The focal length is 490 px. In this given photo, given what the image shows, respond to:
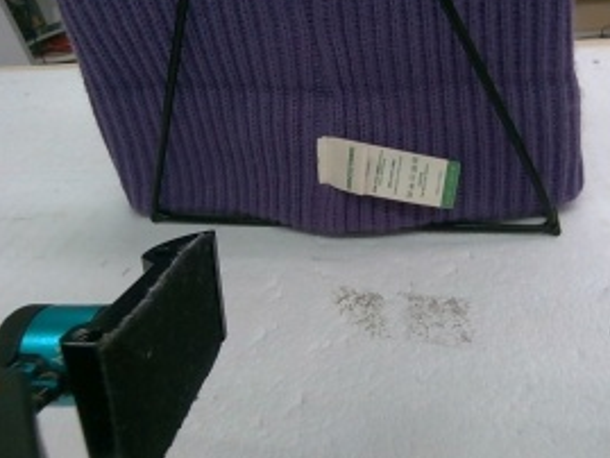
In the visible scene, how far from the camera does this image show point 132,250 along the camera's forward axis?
24.1cm

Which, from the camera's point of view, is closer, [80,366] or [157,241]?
[80,366]

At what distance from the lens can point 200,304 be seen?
9.6 cm

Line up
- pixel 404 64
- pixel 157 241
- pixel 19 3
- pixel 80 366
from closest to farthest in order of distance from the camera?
pixel 80 366 < pixel 404 64 < pixel 157 241 < pixel 19 3

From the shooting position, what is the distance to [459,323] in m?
0.17

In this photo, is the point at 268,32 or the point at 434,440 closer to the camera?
the point at 434,440

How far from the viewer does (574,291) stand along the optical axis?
17.1 cm

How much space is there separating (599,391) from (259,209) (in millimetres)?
156

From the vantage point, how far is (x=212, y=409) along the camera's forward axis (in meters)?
0.16

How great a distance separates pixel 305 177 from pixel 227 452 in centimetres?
11.2

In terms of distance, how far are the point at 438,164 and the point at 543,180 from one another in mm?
44

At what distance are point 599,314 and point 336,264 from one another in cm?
10.2

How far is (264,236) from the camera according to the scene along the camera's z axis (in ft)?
0.76

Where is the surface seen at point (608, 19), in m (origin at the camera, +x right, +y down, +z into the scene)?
(1.423, -0.989, 2.155)

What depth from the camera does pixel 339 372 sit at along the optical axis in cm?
16.2

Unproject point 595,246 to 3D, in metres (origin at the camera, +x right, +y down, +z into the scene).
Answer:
(0.118, 0.007, 0.187)

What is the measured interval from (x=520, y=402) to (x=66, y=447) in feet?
0.45

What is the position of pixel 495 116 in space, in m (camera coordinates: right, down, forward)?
(0.073, -0.043, 0.182)

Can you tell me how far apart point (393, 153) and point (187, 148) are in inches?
3.69

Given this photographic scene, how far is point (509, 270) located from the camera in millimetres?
185

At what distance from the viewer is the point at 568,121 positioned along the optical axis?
7.09 inches

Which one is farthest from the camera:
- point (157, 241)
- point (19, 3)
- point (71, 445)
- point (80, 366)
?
point (19, 3)

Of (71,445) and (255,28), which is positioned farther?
(255,28)
